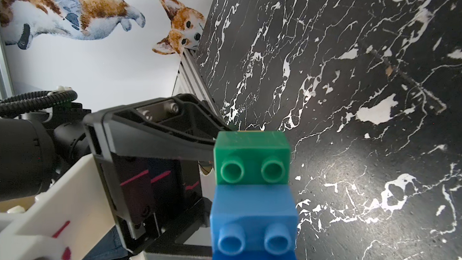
How wide is the green brick, so I know how far to open the claw, in cm? No need to be exact. Spell it out.

three centimetres

the blue building block at pixel (253,214) how wide
In cm, please. No need to be exact. Spell it out.

three centimetres

If you measured straight from the blue building block at pixel (253,214) to the green brick at pixel (251,153) with a ruler, what would you get, in cm? No need to be exact. Spell it out.

two centimetres

